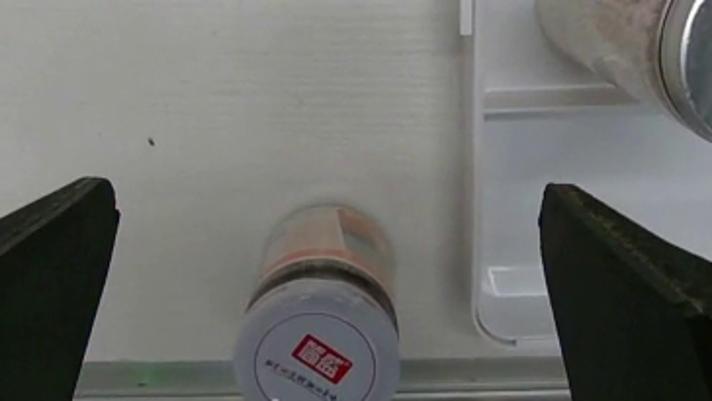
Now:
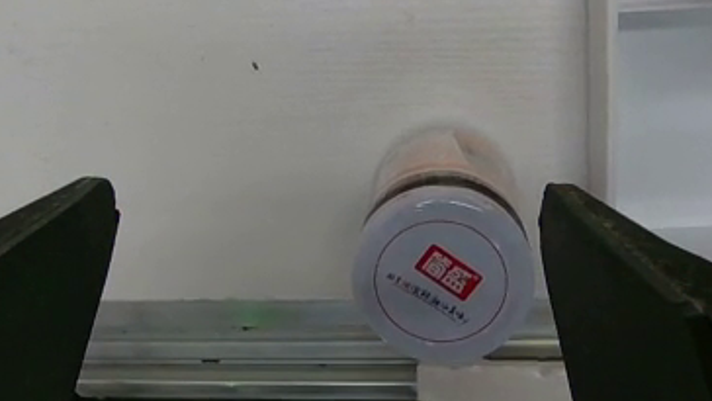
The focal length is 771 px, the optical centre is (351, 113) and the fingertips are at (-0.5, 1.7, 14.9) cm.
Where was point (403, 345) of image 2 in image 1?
out of view
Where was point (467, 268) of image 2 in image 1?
[339, 355]
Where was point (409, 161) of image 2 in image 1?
[294, 243]
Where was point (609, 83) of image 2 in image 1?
[471, 176]
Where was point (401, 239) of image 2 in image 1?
[279, 329]
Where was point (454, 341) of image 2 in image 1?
out of view
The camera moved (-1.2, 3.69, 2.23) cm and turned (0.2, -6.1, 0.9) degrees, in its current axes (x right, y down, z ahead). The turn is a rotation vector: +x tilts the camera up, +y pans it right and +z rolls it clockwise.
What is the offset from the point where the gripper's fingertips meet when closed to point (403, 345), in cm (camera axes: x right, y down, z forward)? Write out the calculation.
In image 1: out of view, so can't triangulate
Estimated depth ≈ 26.4 cm
Right of the camera = (x - centre x) · depth / focal length = (403 - 351) · 26.4 / 771 = 1.8 cm
Down from the camera = (y - centre y) · depth / focal length = (345 - 113) · 26.4 / 771 = 7.9 cm
From the fingertips = (right, down, depth) - fingertips = (1.8, 7.9, 26.4) - (-0.5, 1.7, 14.9) = (2.3, 6.2, 11.5) cm
Would the fingertips close on that exact spot? no
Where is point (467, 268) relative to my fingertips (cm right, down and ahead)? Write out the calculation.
In image 1: (339, 355)
Lens distortion: small
Corrected for the turn = (339, 355) rotated by (-0.2, 6.1, -0.9) degrees = (425, 359)
Shift in y = 359 - 268 = 91 px
Pixels from centre = 359 - 113 = 246 px
Depth = (focal length · move down - pixels from centre · move ahead) / shift = (771 · 3.69 - 246 · 2.23) / 91 = (2844.99 - 548.58) / 91 = 2296.41 / 91 = 25.2 cm
Right of the camera = (x - centre x) · depth / focal length = (467 - 351) · 25.2 / 771 = 3.8 cm
Down from the camera = (y - centre y) · depth / focal length = (268 - 113) · 25.2 / 771 = 5.1 cm
From the fingertips = (right, down, depth) - fingertips = (3.8, 5.1, 25.2) - (-0.5, 1.7, 14.9) = (4.3, 3.4, 10.3) cm
Would the fingertips close on that exact spot? no
